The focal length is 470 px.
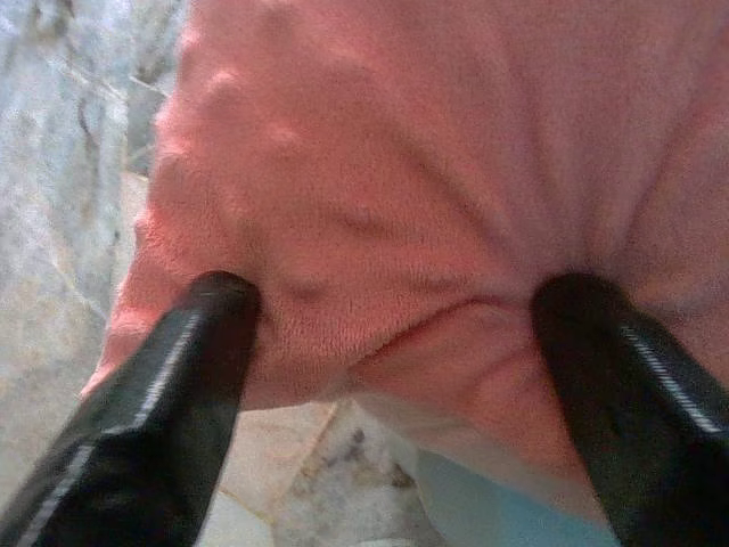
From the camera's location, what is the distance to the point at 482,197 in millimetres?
86

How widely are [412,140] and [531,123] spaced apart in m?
0.021

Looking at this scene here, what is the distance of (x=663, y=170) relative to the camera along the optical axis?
0.264ft

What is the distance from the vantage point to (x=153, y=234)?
10.3 centimetres

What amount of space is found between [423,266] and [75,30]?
27.98 inches

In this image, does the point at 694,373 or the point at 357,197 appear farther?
the point at 357,197

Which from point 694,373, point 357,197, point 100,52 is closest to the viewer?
point 694,373

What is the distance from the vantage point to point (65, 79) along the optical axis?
57.2 centimetres

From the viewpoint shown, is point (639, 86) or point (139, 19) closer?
point (639, 86)

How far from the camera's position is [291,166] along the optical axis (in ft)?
0.284

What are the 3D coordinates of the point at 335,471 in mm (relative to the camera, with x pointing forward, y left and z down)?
(403, 30, 170)

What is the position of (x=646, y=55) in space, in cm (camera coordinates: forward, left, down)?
(7.4, -4.5, -3.6)

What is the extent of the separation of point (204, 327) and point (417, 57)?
5.9cm

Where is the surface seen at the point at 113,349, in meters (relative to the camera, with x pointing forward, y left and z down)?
(0.101, 0.057, 0.016)

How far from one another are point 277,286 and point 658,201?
7.3cm

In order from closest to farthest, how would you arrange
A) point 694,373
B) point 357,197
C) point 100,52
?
1. point 694,373
2. point 357,197
3. point 100,52

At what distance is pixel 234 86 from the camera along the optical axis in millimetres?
93

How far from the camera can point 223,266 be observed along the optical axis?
9.9 centimetres

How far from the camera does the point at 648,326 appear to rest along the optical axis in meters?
0.073

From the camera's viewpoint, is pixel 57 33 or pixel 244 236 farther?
pixel 57 33

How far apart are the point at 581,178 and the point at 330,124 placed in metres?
0.047

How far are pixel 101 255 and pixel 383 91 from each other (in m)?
0.520

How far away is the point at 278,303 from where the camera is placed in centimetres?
9.4
